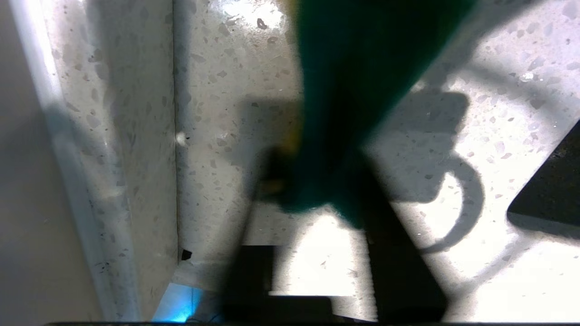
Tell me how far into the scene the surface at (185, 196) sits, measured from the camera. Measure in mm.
161 mm
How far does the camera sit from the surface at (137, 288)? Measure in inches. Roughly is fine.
5 in
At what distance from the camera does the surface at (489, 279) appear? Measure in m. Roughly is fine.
0.17 m
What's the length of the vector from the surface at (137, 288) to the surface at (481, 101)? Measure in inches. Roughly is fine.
7 in
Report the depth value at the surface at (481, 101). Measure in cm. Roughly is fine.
12 cm
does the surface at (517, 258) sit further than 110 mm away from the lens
yes
